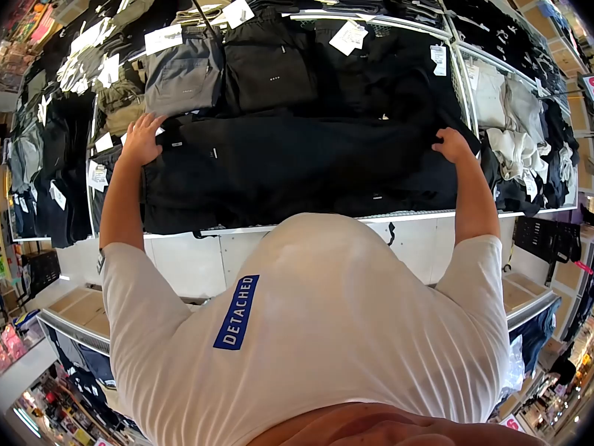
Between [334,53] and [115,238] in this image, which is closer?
[115,238]

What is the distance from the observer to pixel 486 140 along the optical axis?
23.08 inches

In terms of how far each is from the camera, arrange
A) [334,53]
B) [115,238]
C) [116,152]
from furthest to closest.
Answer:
[334,53]
[116,152]
[115,238]

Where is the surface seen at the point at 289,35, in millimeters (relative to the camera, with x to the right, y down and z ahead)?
(-20, -554, 511)

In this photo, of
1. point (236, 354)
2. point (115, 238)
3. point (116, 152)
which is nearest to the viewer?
point (236, 354)

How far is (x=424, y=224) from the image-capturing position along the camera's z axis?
1.47m

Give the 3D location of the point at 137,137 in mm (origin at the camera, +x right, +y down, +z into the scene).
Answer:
(-375, -201, 413)

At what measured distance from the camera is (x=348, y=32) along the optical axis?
53.7cm

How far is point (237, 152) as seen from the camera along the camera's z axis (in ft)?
1.79

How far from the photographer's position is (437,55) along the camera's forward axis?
536 mm

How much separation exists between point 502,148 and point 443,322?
721 mm

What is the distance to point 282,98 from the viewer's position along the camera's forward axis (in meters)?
0.59

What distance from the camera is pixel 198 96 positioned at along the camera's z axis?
53.9 cm

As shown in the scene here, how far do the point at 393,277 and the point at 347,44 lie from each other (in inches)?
27.66

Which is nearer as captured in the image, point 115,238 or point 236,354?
point 236,354

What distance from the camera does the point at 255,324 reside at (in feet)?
0.78

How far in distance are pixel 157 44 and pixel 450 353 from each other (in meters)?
0.93

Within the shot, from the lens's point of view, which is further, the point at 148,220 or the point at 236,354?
the point at 148,220

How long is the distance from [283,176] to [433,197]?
471 mm

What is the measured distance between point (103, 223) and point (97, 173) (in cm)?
45.4

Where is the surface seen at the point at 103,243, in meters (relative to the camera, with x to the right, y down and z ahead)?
(-0.331, 0.037, 0.286)

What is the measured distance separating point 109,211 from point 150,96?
45.3 cm

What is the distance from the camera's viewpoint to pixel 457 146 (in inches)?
17.07
